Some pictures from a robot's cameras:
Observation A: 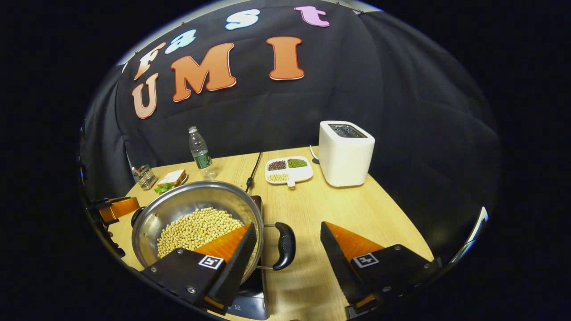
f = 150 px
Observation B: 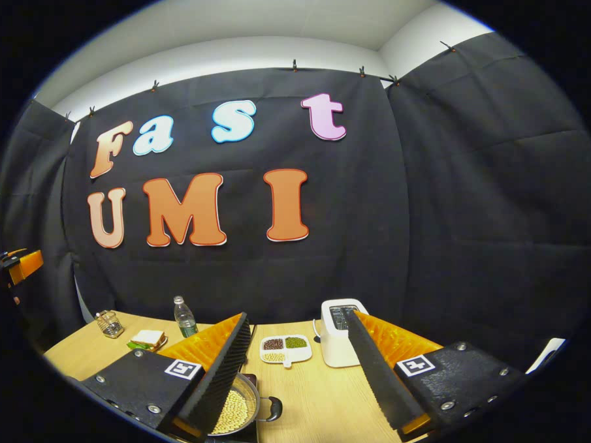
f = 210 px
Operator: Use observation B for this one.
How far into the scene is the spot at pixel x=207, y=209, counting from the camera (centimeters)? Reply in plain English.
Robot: The depth is 76.0 cm.
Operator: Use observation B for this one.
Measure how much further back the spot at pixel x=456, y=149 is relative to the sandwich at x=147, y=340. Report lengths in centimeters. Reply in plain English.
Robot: Roughly 12.9 cm.
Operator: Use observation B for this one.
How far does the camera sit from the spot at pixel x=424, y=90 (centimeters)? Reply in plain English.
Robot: The camera is 65.0 cm from the spot at pixel x=424, y=90.
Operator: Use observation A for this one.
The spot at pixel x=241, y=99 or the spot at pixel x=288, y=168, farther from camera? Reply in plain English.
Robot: Probably the spot at pixel x=241, y=99.
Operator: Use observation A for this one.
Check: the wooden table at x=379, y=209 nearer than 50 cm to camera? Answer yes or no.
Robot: yes
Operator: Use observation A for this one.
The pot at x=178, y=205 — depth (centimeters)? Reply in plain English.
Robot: 24.9 cm or so.
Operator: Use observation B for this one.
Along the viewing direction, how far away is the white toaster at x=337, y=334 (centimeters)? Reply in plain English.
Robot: That's 40.8 cm.
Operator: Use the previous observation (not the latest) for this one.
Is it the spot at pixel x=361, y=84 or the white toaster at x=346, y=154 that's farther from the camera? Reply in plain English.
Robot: My answer is the spot at pixel x=361, y=84.
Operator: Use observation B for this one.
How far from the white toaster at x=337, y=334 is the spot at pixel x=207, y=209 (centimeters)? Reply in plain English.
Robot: My estimate is 65.9 cm.
